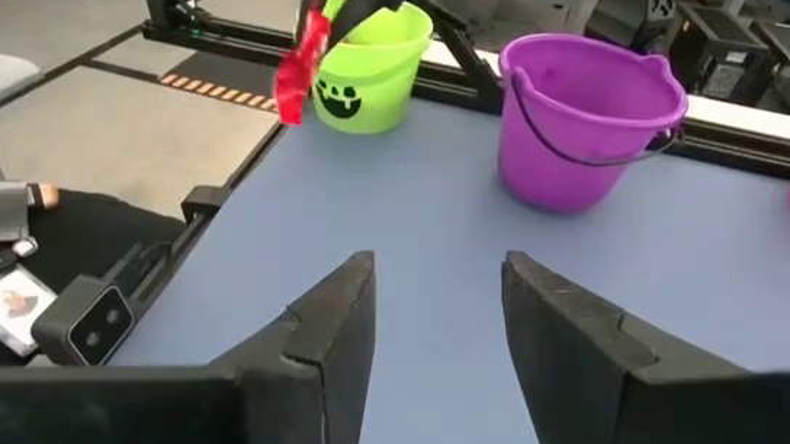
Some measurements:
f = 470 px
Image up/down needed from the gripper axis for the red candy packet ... up
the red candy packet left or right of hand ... left
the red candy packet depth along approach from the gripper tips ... 196 mm
